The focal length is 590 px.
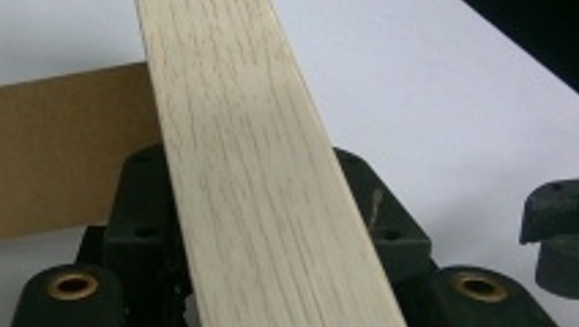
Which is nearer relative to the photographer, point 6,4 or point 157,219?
point 157,219

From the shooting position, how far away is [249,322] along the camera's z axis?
67 mm

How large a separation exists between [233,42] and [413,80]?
1.209ft

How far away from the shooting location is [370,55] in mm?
454

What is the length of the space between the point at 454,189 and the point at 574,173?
112 mm

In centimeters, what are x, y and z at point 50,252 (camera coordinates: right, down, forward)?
(-10.7, 4.0, 25.2)

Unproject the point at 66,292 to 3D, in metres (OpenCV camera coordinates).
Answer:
(-0.028, 0.016, 0.070)

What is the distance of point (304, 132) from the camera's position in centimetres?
8.7

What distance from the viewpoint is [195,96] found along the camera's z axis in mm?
90

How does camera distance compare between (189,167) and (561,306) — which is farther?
(561,306)

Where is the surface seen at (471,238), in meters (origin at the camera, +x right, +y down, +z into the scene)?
(0.102, 0.044, 0.364)

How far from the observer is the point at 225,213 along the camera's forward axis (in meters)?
0.08

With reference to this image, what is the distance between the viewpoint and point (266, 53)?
9.8 centimetres

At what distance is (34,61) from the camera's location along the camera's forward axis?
323 mm

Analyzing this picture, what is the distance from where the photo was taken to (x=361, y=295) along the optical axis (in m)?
0.07

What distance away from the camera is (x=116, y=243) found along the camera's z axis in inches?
3.11

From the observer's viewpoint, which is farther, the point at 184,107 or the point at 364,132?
the point at 364,132

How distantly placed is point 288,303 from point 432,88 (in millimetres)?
405

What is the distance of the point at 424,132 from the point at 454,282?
1.138 ft

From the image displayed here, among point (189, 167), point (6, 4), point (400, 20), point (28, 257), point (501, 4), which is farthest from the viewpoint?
point (501, 4)

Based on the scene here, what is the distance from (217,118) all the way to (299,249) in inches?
0.98

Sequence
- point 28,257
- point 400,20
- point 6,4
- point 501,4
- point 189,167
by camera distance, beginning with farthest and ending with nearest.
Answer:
point 501,4 > point 400,20 > point 6,4 > point 28,257 > point 189,167

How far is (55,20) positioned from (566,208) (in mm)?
292
